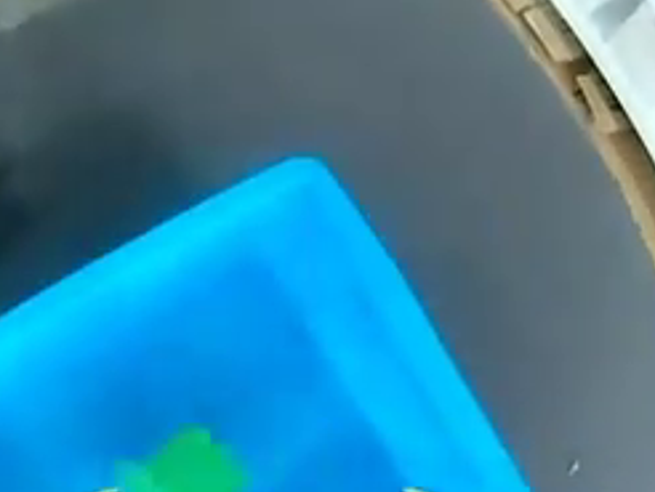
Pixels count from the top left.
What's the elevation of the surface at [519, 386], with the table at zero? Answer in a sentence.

Its height is 0.000 metres.

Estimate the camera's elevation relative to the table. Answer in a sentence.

The camera is at 0.222 metres.

